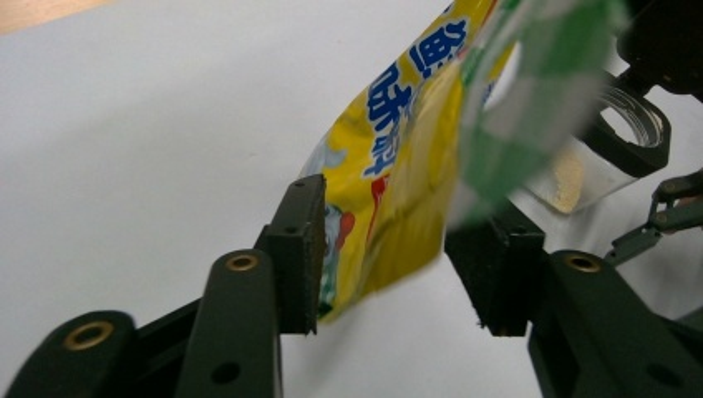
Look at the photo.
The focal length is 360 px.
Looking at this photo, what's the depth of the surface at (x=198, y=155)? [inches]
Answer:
Estimated at 9.0 in.
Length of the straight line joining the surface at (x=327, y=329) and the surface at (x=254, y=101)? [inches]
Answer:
Around 6.5 in.
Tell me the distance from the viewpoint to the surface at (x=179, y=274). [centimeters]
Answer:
It's about 19.3 cm away.
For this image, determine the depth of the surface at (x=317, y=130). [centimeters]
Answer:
The surface at (x=317, y=130) sits about 26.6 cm away.
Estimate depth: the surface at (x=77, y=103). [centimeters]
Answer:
Approximately 22.0 cm.
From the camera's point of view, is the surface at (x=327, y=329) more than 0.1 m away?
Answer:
Yep
